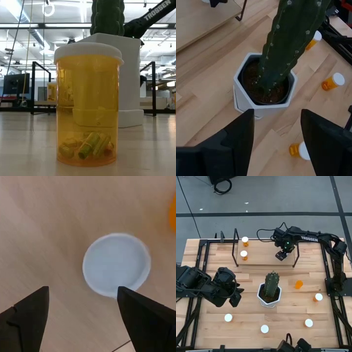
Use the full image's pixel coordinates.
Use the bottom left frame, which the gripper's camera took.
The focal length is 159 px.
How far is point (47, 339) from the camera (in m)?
0.188
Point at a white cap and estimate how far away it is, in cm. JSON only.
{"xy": [116, 264], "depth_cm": 11.9}
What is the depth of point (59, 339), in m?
0.189
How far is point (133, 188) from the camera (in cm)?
10.2
